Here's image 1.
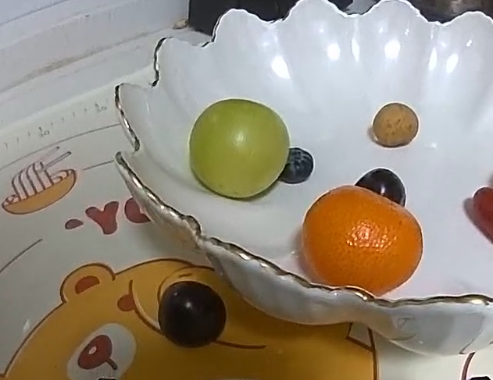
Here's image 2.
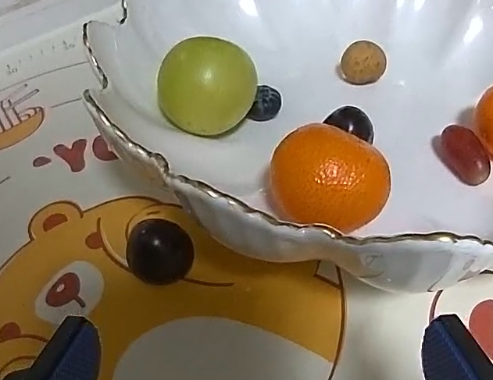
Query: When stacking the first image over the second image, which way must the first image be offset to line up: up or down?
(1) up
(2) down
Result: 1
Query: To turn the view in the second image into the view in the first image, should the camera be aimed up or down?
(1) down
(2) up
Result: 2
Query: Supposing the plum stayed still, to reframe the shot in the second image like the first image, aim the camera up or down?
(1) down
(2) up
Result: 2
